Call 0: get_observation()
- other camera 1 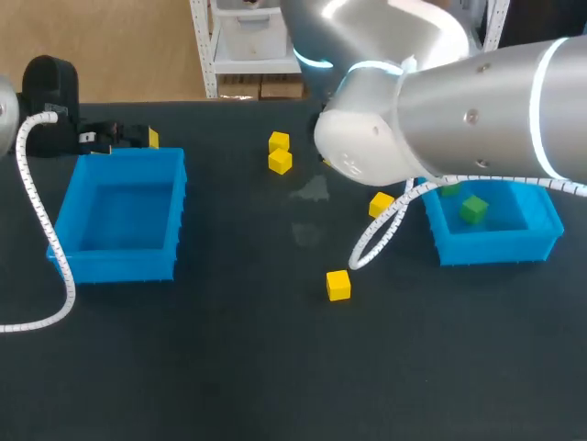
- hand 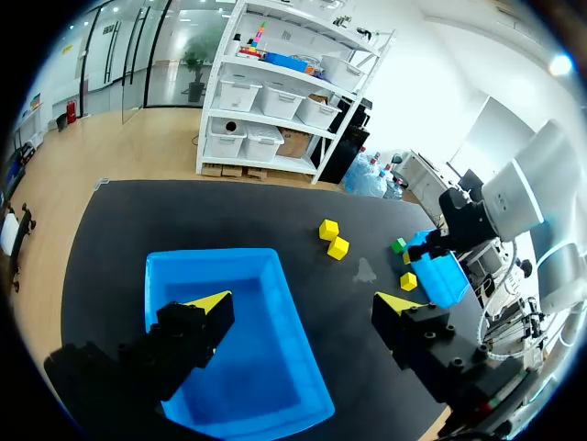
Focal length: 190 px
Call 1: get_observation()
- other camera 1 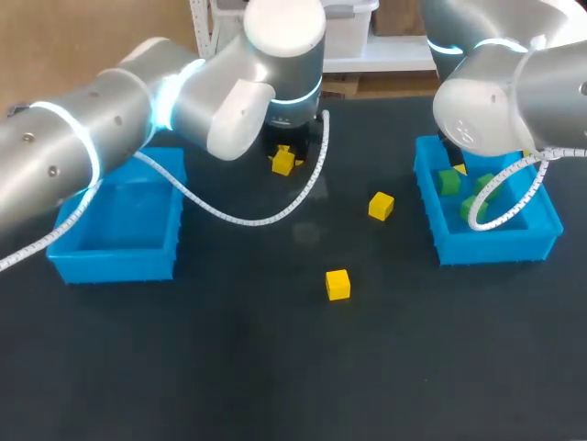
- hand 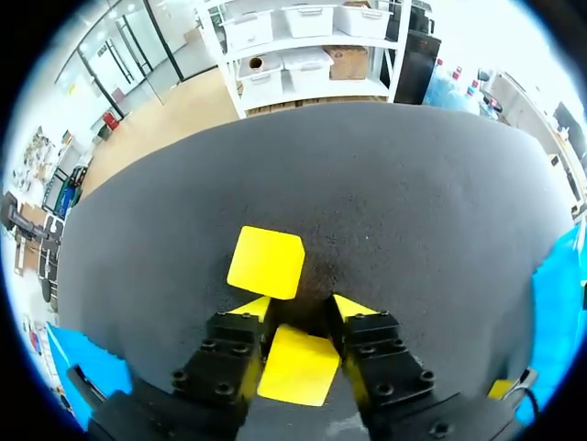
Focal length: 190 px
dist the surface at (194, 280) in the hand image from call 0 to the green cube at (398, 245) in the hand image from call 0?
Somewhere around 0.476 metres.

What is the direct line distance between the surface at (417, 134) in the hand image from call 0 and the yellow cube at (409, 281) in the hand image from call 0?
They're about 2.888 metres apart.

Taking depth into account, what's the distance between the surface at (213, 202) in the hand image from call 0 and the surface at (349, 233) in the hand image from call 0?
Straight line: 0.317 metres.

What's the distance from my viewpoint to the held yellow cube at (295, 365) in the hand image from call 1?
It's about 0.076 metres away.

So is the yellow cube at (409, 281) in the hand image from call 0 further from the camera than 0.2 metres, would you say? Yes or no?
yes

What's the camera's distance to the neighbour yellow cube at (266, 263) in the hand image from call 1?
I'd say 0.086 metres.

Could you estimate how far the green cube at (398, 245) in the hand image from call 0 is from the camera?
Roughly 0.474 metres.

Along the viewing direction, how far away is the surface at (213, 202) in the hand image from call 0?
Estimated at 0.353 metres.

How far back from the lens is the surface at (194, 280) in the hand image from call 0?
0.234 metres, roughly.

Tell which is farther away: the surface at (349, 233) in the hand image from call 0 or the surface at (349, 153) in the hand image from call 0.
The surface at (349, 153) in the hand image from call 0 sits farther back.

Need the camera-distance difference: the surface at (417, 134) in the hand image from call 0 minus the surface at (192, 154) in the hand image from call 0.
It's 0.804 metres deeper.

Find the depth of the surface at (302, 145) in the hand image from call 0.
It's about 1.718 metres away.

